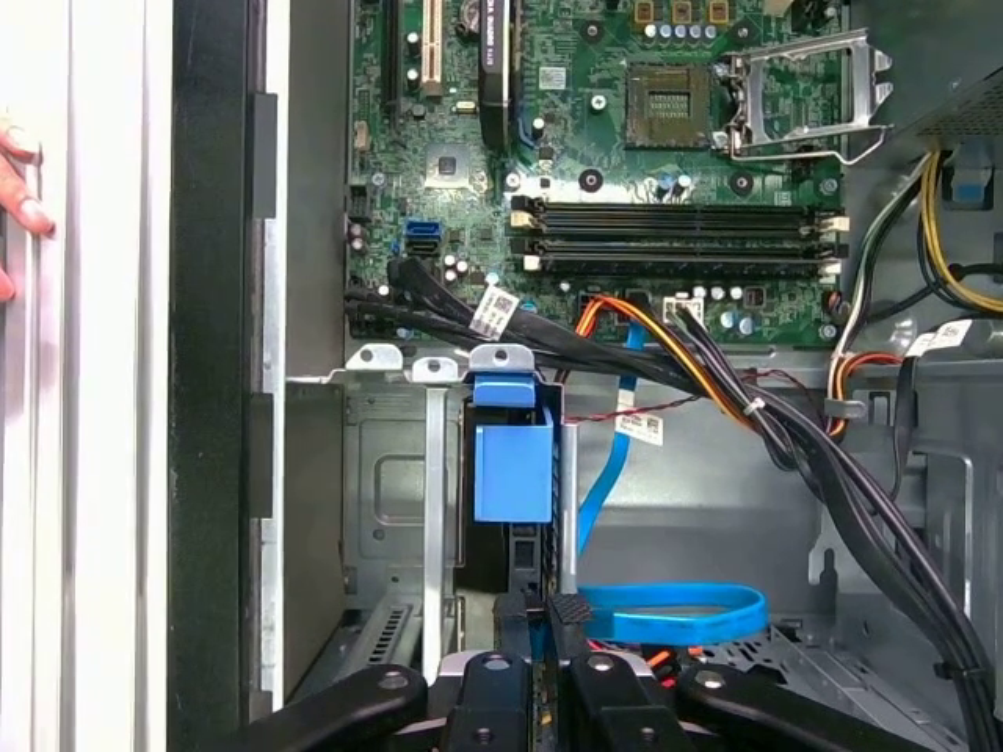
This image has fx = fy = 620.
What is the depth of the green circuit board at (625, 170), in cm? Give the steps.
Real span ≈ 24.3 cm
Opposite edges: (351, 165), (840, 174)
Span in the image = √((840 − 351)² + (174 − 165)²) = 489 px
Depth = focal length × real span ÷ span in the image = 620 × 24.3 ÷ 489 = 30.8 cm
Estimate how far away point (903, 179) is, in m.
0.313
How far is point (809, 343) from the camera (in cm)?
30.8
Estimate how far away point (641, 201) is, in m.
0.308
